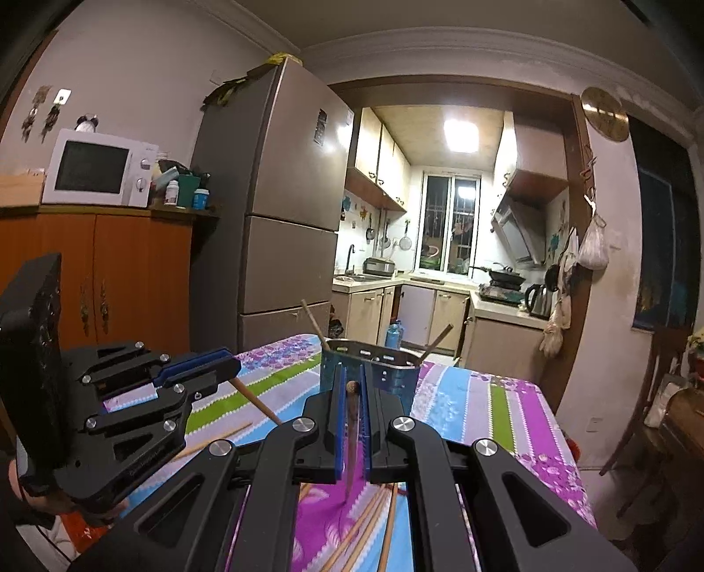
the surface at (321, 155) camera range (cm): 108.7
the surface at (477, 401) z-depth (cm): 52.7
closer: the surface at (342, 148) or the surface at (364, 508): surface at (364, 508)
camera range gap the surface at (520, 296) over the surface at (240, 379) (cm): 126.9
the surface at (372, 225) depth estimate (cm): 339.5
